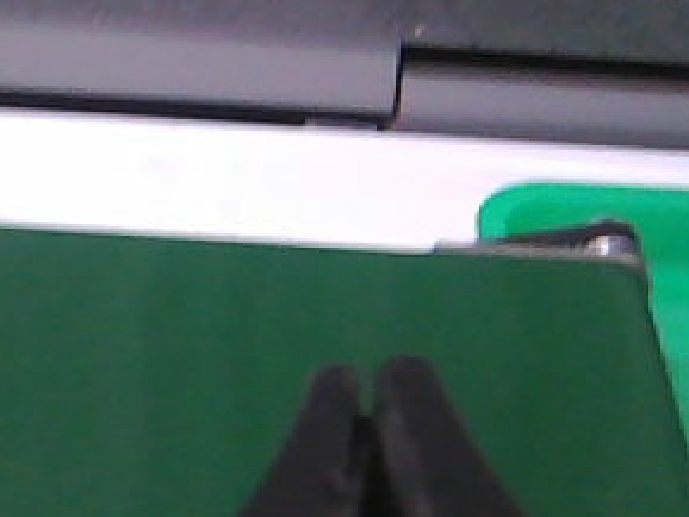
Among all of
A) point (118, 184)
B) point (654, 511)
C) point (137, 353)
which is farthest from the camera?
point (118, 184)

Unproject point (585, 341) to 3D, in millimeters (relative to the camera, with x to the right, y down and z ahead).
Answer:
(81, 28, 396)

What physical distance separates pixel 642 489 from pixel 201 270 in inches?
6.50

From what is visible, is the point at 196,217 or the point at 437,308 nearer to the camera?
the point at 437,308

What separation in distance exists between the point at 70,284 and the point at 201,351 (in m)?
0.055

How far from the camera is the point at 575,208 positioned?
0.528 metres

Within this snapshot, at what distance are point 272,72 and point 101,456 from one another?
30.1cm

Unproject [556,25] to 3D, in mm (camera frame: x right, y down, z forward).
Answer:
(106, -116, 576)

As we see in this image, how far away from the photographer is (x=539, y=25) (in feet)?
1.892

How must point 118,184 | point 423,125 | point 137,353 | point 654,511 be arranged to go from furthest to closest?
point 423,125 > point 118,184 > point 137,353 > point 654,511

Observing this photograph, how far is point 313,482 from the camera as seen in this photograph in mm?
90

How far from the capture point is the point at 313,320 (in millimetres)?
400

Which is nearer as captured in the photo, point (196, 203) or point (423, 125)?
point (196, 203)

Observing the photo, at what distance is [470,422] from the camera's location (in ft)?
1.205

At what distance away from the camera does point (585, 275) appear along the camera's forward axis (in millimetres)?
424

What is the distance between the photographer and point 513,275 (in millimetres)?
423

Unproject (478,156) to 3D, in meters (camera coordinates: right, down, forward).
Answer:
(0.070, -0.054, 0.614)

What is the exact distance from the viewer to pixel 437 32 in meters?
0.582

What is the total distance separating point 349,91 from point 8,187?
17.8cm

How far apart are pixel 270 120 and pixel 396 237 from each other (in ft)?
0.386

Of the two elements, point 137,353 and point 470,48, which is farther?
point 470,48

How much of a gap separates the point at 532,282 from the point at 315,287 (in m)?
0.077

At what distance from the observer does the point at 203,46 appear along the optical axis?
1.955 ft
